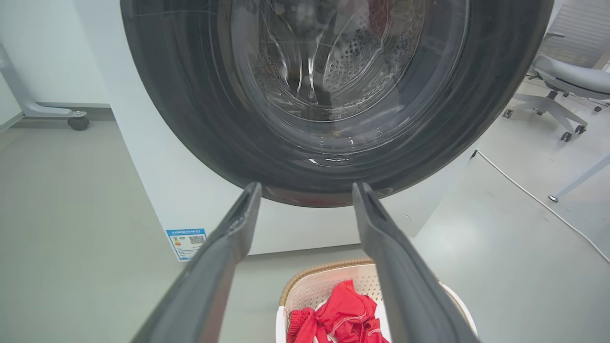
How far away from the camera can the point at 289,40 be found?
30.8 centimetres

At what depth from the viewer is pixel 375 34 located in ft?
1.07

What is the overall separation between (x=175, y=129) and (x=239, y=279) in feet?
1.27

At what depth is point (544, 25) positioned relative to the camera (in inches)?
11.04

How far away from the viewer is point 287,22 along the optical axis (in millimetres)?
292

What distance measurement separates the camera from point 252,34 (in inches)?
10.80

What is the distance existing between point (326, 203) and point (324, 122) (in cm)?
14.3

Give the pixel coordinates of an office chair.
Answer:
(567, 86)

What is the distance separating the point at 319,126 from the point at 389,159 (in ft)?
0.45

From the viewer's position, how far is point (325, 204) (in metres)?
0.42

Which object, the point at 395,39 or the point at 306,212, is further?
the point at 306,212

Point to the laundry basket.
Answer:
[319, 286]

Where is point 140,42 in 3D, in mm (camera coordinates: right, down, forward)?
(-167, -141, 226)

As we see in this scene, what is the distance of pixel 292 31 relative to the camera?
0.989ft

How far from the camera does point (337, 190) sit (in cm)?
41.3

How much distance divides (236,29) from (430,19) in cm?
25.6

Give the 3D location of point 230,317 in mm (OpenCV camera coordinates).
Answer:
(-156, 282, 477)
